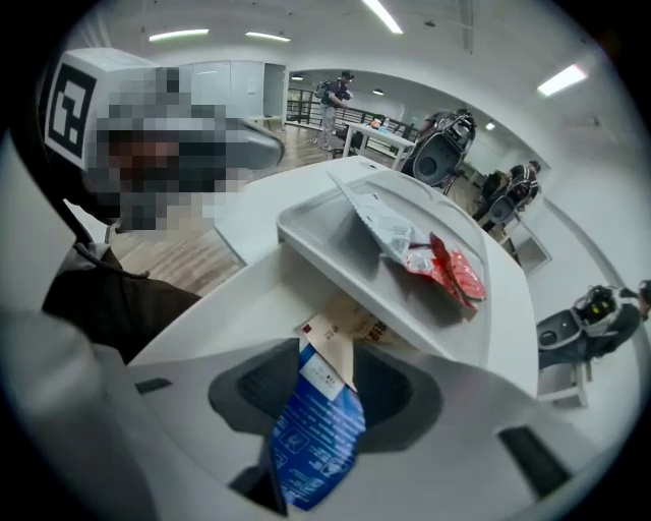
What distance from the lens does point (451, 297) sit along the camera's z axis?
0.10 metres

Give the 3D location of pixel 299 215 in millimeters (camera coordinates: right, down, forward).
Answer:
(-23, -39, 122)

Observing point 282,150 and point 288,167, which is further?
point 288,167

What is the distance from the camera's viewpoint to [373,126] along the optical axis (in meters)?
1.59

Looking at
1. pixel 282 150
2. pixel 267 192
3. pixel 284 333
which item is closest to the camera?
pixel 282 150

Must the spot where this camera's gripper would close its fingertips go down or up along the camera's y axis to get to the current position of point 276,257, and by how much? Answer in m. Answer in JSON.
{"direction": "up", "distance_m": 0.056}

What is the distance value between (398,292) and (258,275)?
4.02 inches

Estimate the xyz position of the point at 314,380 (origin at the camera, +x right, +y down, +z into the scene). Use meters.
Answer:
(-0.010, 0.093, 0.103)

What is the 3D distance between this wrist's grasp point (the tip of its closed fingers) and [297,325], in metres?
0.03

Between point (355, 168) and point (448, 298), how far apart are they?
46.6cm

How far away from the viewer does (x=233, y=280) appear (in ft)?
0.31

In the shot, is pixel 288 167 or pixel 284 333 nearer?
pixel 284 333

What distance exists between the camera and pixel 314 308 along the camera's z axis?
14.1 cm

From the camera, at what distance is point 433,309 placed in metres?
0.09

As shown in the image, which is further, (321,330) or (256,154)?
(321,330)

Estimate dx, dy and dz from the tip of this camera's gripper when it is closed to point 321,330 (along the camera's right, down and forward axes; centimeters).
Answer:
(0.2, 0.7, 2.2)

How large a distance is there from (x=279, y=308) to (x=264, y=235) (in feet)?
0.39

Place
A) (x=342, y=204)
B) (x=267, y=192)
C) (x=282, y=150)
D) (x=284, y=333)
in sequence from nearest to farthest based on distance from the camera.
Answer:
(x=282, y=150), (x=284, y=333), (x=342, y=204), (x=267, y=192)

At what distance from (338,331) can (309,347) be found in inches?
1.13

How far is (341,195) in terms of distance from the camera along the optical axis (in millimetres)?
154

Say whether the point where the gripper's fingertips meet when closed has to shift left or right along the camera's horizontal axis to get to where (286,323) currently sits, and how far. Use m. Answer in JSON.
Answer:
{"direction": "left", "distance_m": 0.029}

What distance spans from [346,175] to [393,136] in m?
1.86

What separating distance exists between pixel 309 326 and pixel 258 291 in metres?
0.05

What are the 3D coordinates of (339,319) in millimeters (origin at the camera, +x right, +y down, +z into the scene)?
(11, 53, 136)

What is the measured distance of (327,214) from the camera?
0.428 ft

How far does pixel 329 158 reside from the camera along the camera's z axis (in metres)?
2.52

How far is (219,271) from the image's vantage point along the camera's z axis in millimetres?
948
